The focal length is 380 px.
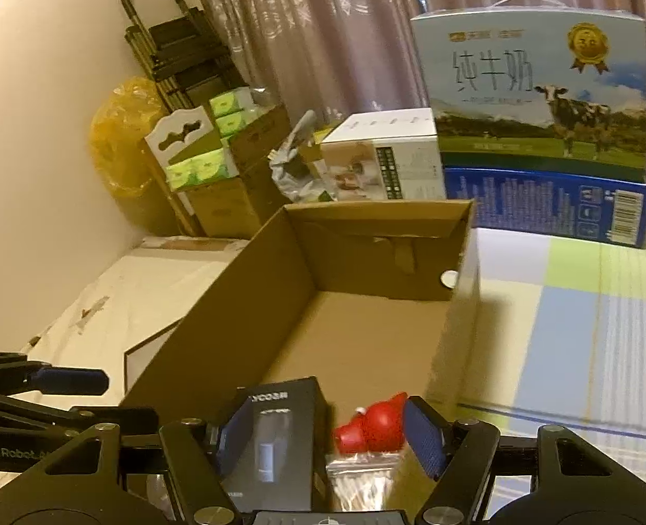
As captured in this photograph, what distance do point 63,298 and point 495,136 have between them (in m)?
1.621

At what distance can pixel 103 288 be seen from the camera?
1404 millimetres

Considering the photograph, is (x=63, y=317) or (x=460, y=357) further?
(x=63, y=317)

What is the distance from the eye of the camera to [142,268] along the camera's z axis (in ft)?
4.615

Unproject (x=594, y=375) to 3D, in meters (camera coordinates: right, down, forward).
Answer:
(0.251, 0.096, 0.285)

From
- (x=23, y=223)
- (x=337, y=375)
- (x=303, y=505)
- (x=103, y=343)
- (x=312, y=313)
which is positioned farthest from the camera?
(x=23, y=223)

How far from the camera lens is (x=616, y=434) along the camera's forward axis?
0.233 m

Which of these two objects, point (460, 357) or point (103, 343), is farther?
point (103, 343)

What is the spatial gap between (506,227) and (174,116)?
1331 mm

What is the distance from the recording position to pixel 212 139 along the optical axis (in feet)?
4.640

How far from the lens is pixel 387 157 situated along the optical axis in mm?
529

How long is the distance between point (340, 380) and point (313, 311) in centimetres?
11.4

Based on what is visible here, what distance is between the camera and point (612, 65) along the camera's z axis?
0.287m

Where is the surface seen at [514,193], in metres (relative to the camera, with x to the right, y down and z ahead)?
(0.241, -0.093, 0.451)

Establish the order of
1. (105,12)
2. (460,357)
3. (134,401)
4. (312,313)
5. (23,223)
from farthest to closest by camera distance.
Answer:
(105,12) → (23,223) → (312,313) → (460,357) → (134,401)

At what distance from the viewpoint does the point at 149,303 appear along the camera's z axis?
1180 millimetres

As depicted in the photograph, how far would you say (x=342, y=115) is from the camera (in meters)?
1.683

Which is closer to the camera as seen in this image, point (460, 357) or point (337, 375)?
point (460, 357)

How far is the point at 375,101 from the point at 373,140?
46.41 inches

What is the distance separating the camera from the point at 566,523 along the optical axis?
4.4cm

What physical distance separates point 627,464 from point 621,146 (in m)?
0.334

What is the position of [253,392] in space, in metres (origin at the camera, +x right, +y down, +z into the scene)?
(-0.063, 0.115, 0.334)

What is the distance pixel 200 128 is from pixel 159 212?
1.268 feet
